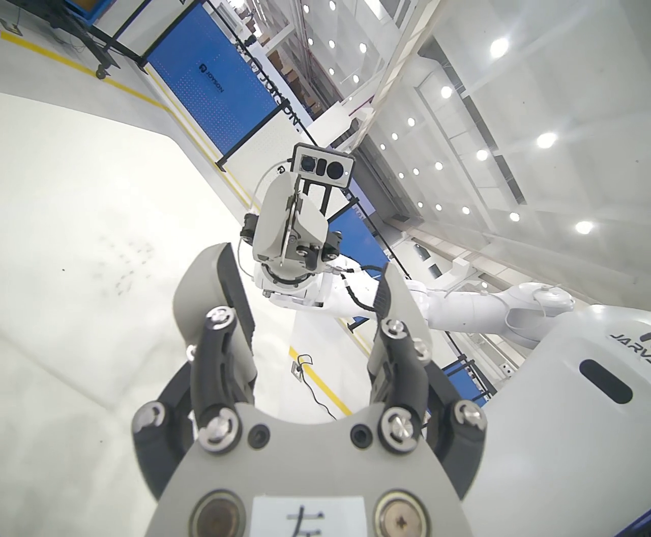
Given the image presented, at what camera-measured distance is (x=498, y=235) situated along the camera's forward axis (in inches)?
207.08

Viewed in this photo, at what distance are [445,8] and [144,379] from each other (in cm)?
496.3

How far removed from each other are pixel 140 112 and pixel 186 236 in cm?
248.9

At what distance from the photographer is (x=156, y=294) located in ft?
1.058

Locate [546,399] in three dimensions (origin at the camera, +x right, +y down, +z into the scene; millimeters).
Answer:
(325, 184, 319)

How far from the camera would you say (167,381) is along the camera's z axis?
10.69 inches

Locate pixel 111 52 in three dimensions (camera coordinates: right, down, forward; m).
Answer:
(-2.049, -2.166, 2.172)

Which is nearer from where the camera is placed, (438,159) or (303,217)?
(303,217)

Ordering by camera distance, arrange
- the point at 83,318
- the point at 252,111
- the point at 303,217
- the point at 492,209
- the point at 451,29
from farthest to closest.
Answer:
the point at 492,209 → the point at 451,29 → the point at 252,111 → the point at 83,318 → the point at 303,217

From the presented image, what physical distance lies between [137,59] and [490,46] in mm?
4424

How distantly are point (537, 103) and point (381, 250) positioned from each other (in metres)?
2.779

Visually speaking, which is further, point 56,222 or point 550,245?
point 550,245

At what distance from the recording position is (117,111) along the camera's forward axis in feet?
5.816

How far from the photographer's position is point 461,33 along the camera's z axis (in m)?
3.111

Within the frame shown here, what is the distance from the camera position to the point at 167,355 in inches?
11.41

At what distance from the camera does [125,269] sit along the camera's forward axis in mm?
299

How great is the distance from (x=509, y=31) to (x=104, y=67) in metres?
4.291

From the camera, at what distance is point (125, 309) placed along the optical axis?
0.272 m

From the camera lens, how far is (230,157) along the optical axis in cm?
309.2

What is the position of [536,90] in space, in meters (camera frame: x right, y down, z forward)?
(2.792, -2.279, 2.811)

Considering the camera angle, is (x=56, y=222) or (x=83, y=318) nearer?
(x=83, y=318)

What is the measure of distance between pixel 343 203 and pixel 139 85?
2.611m

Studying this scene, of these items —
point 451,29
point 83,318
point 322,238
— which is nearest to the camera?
point 322,238
